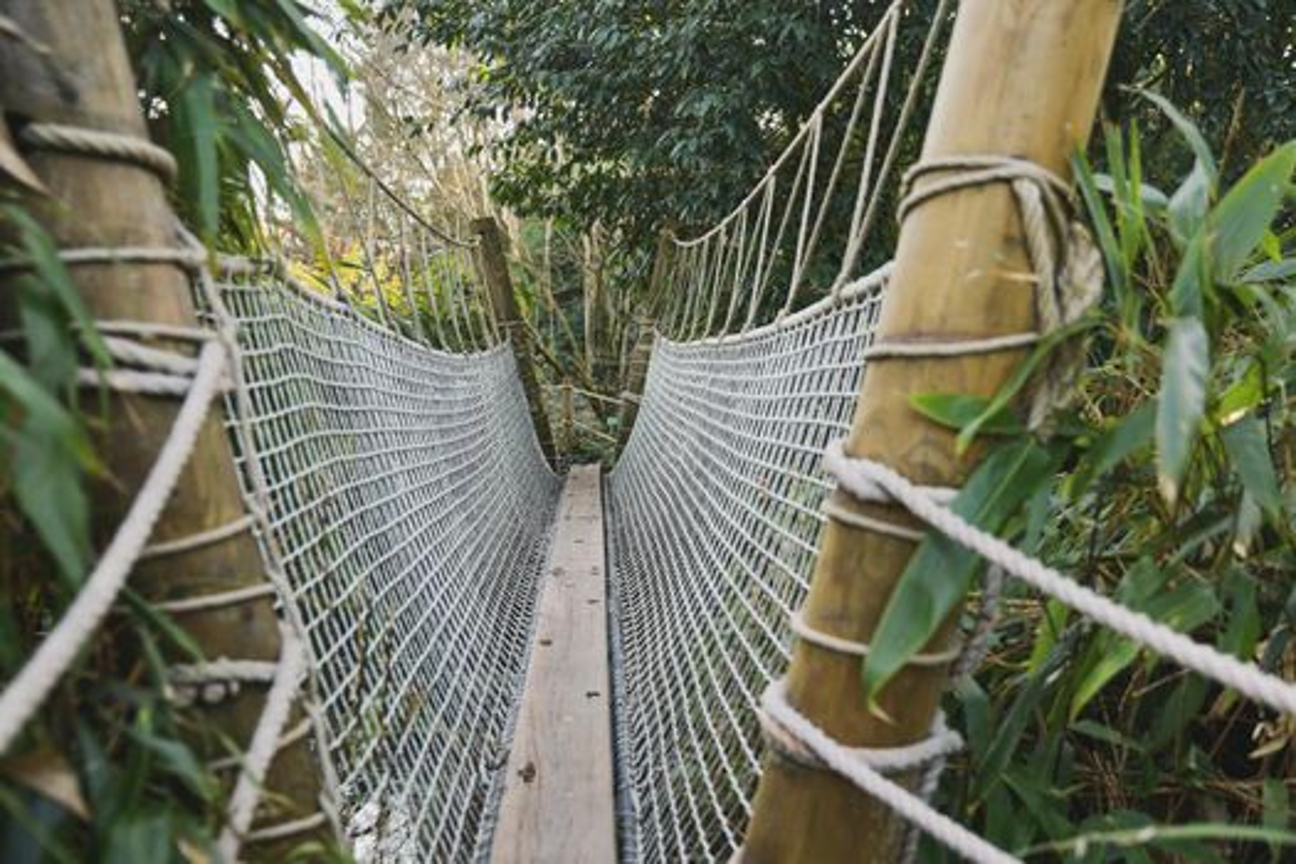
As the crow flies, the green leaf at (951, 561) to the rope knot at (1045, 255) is 10.6 in.
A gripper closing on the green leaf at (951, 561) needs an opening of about 2.0 in.
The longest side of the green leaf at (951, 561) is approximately 10.0 in.
